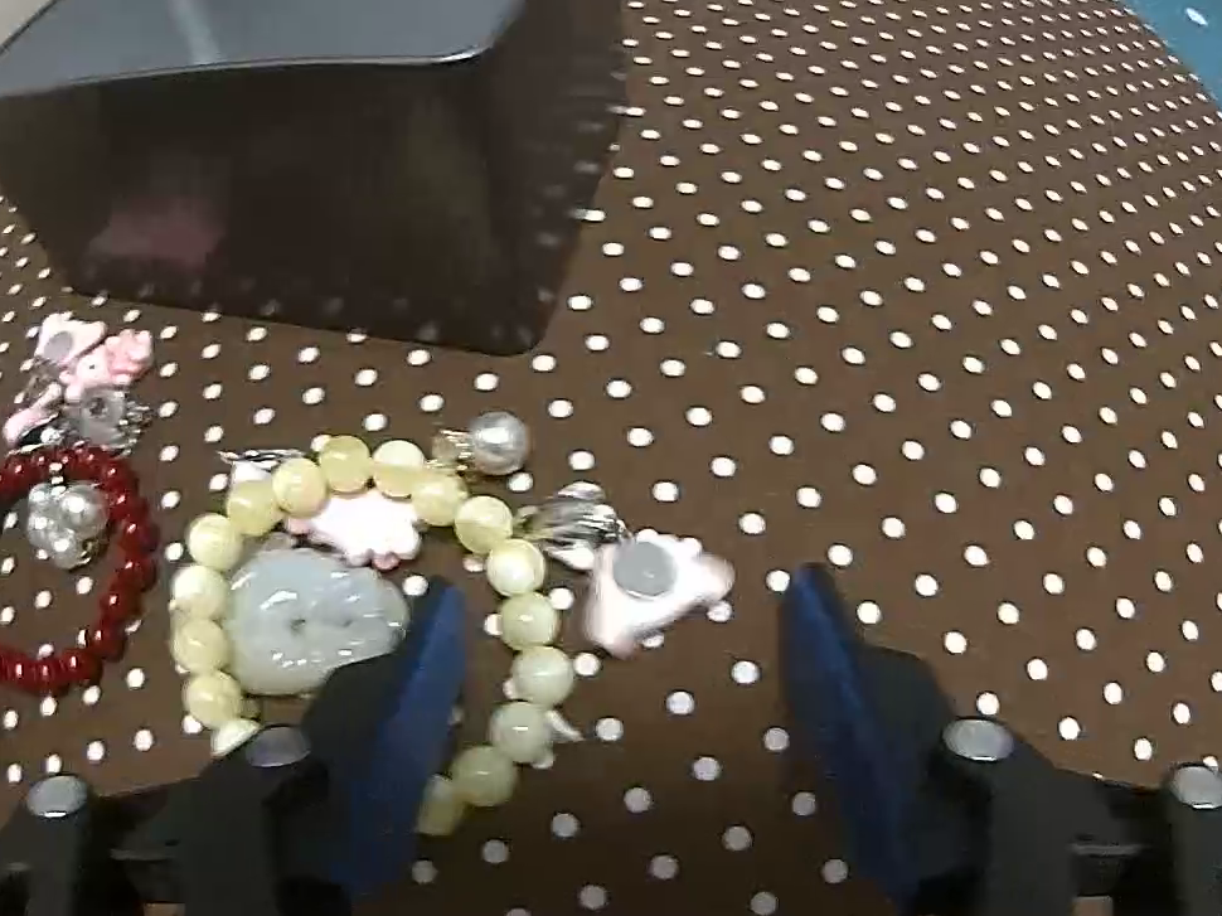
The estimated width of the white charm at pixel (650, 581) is 16 mm.
